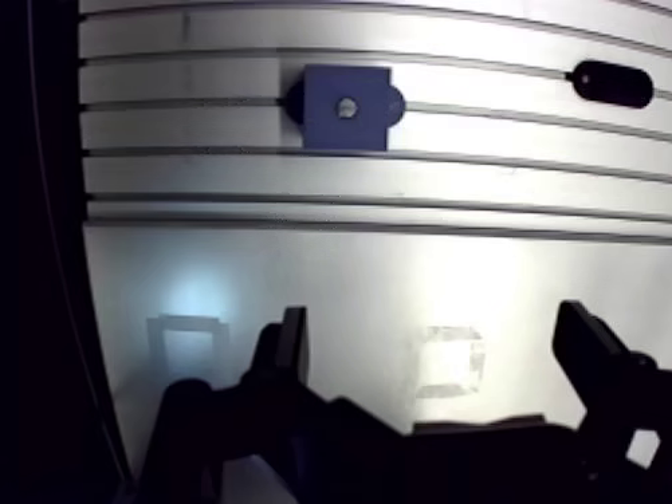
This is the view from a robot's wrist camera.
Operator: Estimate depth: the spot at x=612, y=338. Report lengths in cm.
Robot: Approximately 14 cm.
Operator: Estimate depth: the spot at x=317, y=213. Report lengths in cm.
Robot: Approximately 54 cm.
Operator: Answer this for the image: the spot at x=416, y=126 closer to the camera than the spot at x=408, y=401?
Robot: Yep.
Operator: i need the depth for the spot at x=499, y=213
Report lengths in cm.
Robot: Approximately 54 cm.
